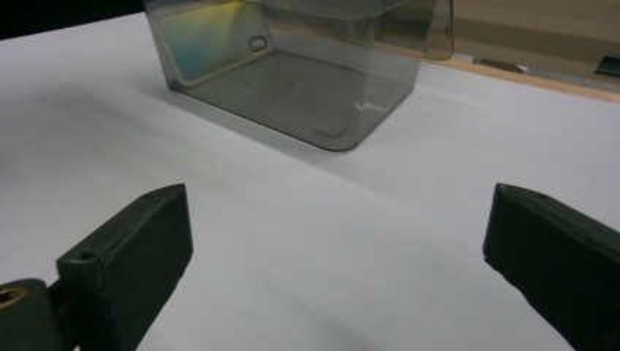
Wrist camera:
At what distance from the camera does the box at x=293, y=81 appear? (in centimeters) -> about 23.1 cm
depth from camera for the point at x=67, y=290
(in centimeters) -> about 5.8 cm
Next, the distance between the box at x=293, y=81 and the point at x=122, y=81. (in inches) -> about 9.0 in
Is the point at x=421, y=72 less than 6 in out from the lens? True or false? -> false
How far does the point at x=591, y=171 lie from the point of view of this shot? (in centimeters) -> about 23.5 cm
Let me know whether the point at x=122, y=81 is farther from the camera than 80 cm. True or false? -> false
